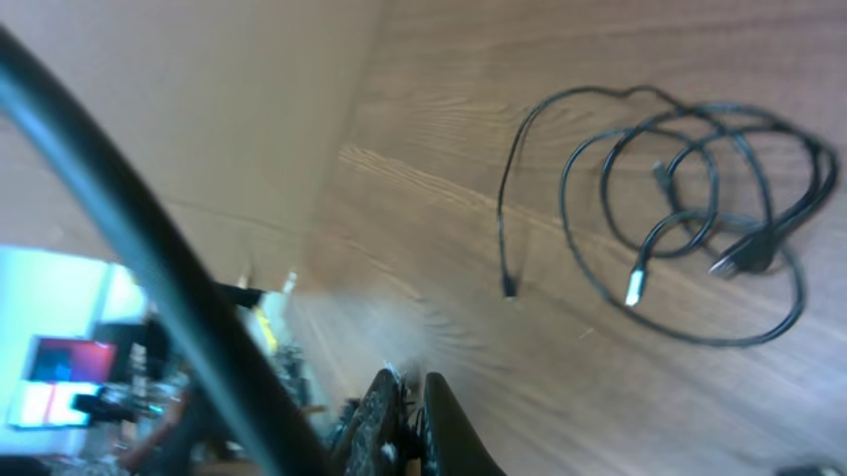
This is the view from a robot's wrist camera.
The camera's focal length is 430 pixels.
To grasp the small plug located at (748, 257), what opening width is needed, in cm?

Roughly 2.4 centimeters

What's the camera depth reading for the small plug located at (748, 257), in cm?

Roughly 31.7 centimeters

